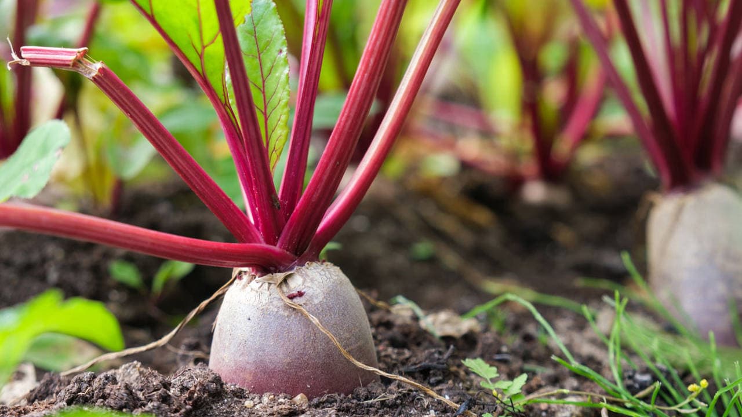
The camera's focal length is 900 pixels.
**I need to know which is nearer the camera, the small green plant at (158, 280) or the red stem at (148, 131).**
The red stem

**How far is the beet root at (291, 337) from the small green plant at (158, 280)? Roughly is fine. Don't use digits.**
Nineteen centimetres

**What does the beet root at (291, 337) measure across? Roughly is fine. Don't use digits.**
Six centimetres

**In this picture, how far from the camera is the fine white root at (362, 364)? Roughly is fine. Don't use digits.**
Thirty-six centimetres

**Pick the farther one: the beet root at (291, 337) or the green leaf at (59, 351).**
The green leaf

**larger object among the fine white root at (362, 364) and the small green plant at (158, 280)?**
The fine white root

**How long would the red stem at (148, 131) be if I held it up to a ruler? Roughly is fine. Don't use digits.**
Twelve centimetres

